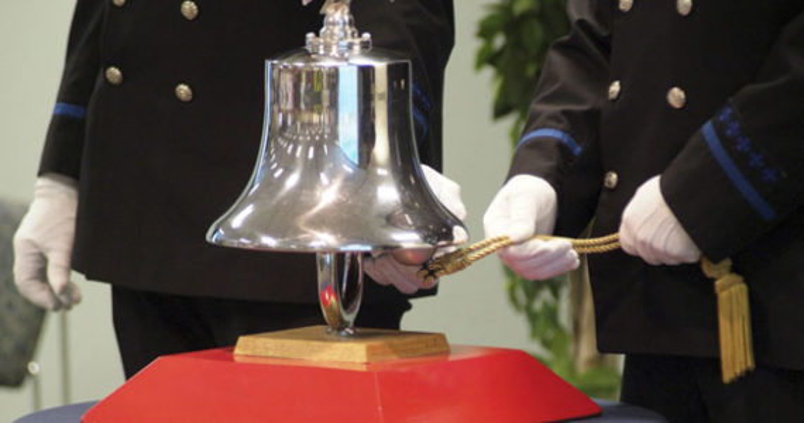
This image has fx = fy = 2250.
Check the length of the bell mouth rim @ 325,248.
It measures roughly 28 centimeters.
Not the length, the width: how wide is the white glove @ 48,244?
It's about 8 centimeters across.
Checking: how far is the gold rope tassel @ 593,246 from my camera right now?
The gold rope tassel @ 593,246 sits about 271 centimeters away.
